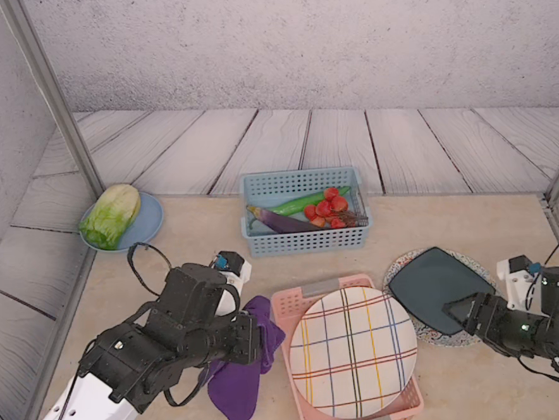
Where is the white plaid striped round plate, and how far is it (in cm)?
(353, 353), 90.5 cm
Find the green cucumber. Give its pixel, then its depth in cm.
(291, 208), 118.4 cm
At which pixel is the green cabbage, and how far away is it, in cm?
(121, 203), 114.9 cm
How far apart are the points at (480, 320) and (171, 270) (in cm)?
45.2
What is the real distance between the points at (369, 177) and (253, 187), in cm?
29.8
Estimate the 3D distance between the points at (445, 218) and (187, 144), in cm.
66.1
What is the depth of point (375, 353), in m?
0.889
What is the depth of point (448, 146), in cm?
116.2
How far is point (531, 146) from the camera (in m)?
1.165
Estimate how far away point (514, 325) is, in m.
0.679
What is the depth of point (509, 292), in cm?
71.3
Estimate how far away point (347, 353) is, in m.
0.914
